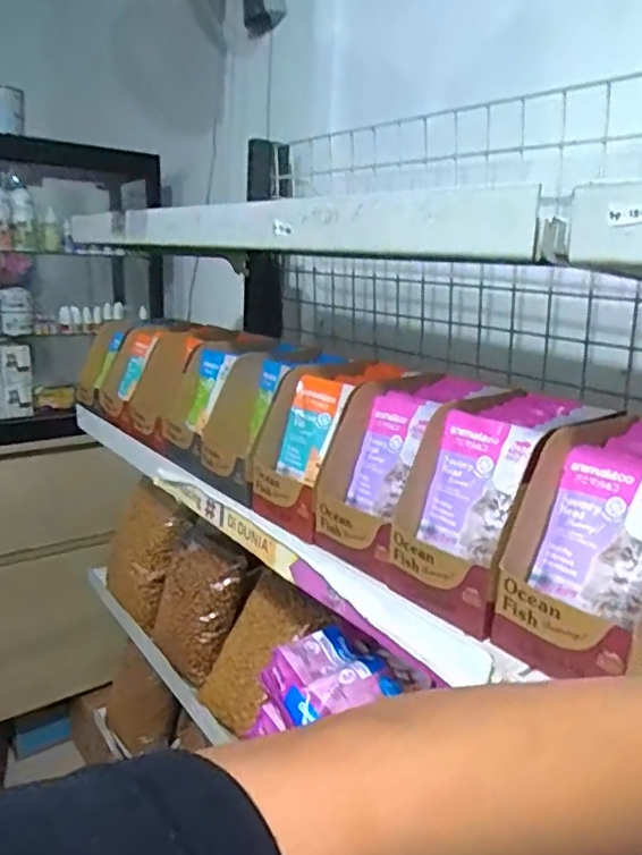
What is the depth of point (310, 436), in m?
0.64
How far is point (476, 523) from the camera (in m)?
0.49
